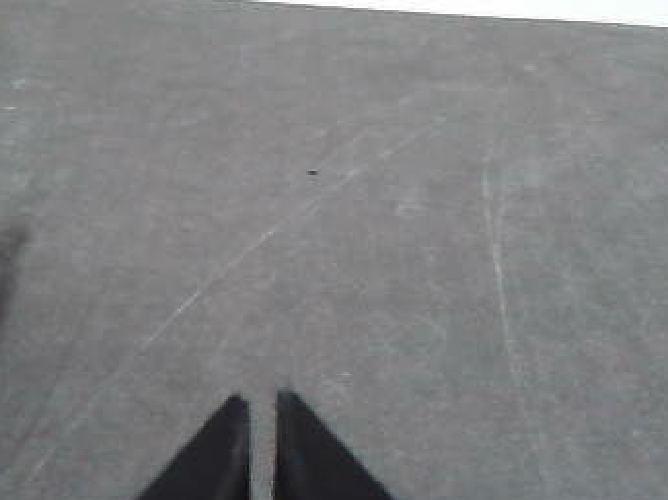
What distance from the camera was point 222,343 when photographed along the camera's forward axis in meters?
0.339

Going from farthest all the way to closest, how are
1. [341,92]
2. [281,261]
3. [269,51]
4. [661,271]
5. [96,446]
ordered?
1. [269,51]
2. [341,92]
3. [661,271]
4. [281,261]
5. [96,446]

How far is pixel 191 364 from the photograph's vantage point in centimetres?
32.7

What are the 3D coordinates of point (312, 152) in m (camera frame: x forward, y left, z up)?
(0.487, 0.012, 0.054)

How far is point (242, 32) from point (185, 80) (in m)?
0.112

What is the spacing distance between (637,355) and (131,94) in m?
0.321

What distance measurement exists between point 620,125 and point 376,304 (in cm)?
27.8

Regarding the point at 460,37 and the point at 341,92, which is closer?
the point at 341,92

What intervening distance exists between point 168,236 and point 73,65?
8.41 inches

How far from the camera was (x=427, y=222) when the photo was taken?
17.23 inches

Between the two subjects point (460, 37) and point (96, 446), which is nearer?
point (96, 446)

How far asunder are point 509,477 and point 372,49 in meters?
0.411

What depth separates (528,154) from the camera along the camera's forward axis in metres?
0.519

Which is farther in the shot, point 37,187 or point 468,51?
point 468,51

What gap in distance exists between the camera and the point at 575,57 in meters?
0.680

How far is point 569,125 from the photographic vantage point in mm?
564

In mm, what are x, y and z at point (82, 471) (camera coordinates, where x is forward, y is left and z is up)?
(277, 80, -71)

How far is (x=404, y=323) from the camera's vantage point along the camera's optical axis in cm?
36.6

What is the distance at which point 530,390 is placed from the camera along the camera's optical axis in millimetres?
342

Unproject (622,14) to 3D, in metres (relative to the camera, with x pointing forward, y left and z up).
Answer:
(0.745, -0.237, 0.196)

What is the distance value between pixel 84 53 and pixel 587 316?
1.200 feet

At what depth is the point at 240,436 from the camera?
10.8 centimetres

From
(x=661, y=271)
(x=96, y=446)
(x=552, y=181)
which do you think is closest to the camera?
(x=96, y=446)
